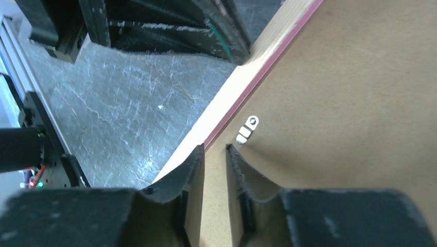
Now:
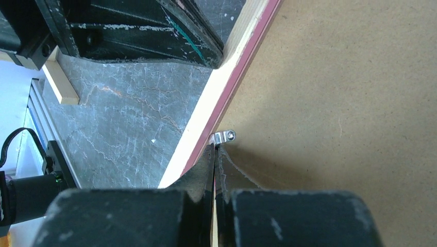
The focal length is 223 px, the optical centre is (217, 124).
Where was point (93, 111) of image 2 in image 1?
[87, 66]
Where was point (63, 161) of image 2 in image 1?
[45, 115]
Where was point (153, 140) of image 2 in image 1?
[160, 106]
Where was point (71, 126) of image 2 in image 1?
[57, 78]
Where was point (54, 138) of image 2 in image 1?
[33, 89]
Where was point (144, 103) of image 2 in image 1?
[153, 66]
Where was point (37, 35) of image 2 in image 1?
moved
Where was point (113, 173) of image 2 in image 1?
[107, 134]
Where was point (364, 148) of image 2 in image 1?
[383, 150]
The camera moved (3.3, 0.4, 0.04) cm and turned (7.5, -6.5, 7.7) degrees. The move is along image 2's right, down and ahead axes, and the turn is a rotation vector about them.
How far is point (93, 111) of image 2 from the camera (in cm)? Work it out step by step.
Same point in image 1: (87, 66)
Lens distortion: small
Without the rotation = (87, 66) rotated by (-7.5, 6.5, -7.7) degrees = (117, 113)
Disparity in x = 117 - 93 = 24 px
Pixels from centre = 117 - 217 = -100 px
Depth = (focal length * move right - pixels from centre * move ahead) / disparity = (223 * 3.3 - (-100) * 0.04) / 24 = (735.9 - (-4)) / 24 = 739.9 / 24 = 30.8 cm
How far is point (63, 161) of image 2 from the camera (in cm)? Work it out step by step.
Same point in image 1: (45, 115)
Lens distortion: small
Without the rotation = (45, 115) rotated by (-7.5, 6.5, -7.7) degrees = (83, 164)
Disparity in x = 83 - 63 = 20 px
Pixels from centre = 83 - 217 = -134 px
Depth = (focal length * move right - pixels from centre * move ahead) / disparity = (223 * 3.3 - (-134) * 0.04) / 20 = (735.9 - (-5.36)) / 20 = 741.26 / 20 = 37.1 cm
